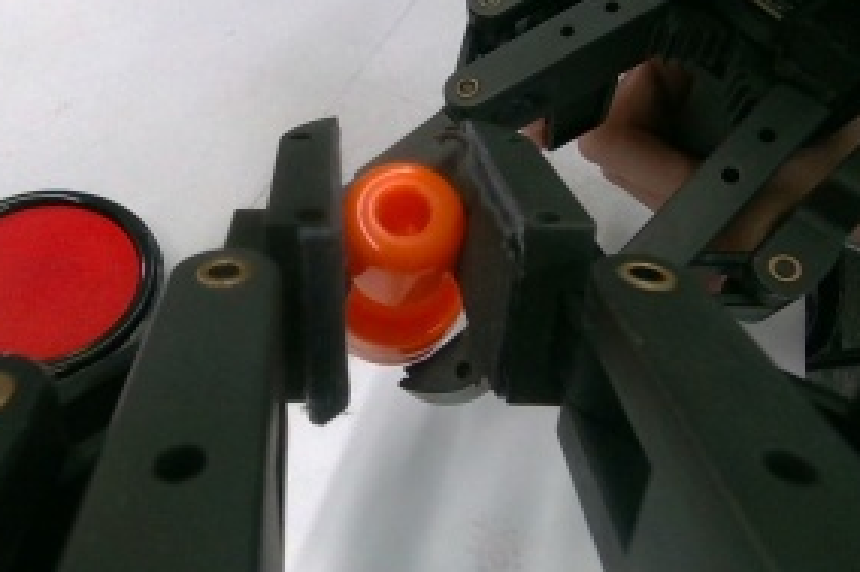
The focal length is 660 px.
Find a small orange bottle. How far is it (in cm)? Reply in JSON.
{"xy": [404, 216], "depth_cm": 10.6}
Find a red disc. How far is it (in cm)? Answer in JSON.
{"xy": [43, 276], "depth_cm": 19.2}
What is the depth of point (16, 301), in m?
0.186
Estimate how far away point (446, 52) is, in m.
0.310
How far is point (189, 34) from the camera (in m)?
0.290
